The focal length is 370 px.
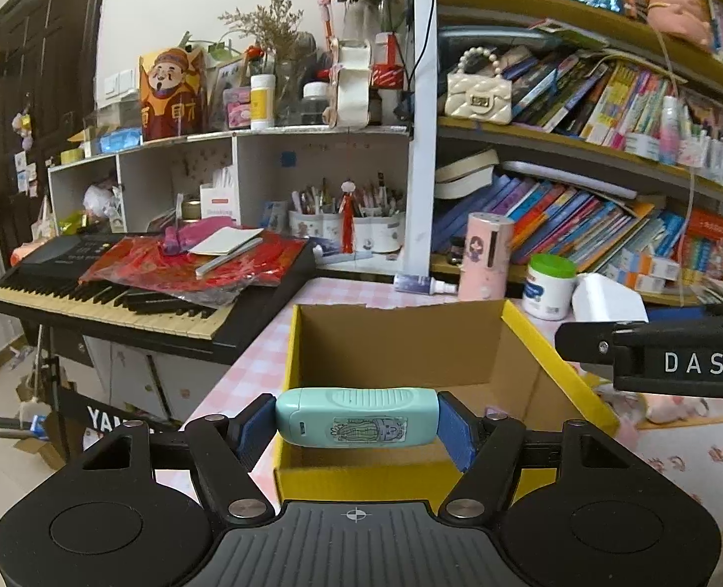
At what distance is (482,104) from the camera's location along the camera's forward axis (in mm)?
570

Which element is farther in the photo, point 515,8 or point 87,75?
point 87,75

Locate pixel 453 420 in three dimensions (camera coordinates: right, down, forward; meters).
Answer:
(0.031, 0.042, 0.116)

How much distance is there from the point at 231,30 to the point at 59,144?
0.94 m

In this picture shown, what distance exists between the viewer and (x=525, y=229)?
28.05 inches

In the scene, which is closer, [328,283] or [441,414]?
[441,414]

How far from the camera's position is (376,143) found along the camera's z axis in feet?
2.97

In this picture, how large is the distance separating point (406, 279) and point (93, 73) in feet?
4.53

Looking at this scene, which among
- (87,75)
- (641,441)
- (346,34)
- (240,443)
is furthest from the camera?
(87,75)

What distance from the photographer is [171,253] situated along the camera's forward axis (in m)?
0.66

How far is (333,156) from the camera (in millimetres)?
941

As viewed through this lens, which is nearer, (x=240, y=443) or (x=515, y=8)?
(x=240, y=443)

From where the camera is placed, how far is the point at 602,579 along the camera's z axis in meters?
0.03

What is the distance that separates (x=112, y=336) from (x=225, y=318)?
233 mm

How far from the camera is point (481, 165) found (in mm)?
674

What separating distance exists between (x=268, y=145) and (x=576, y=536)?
3.206 feet

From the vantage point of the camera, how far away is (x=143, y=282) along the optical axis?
567 millimetres

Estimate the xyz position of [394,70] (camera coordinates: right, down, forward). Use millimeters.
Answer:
(68, -459, 664)

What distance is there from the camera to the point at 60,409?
34.43 inches

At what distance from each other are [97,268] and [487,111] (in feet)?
2.75

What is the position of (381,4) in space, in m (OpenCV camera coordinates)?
(0.048, -0.680, 0.677)

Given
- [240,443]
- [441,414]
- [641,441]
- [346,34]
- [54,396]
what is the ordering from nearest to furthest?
1. [240,443]
2. [441,414]
3. [641,441]
4. [346,34]
5. [54,396]

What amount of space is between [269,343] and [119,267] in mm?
395
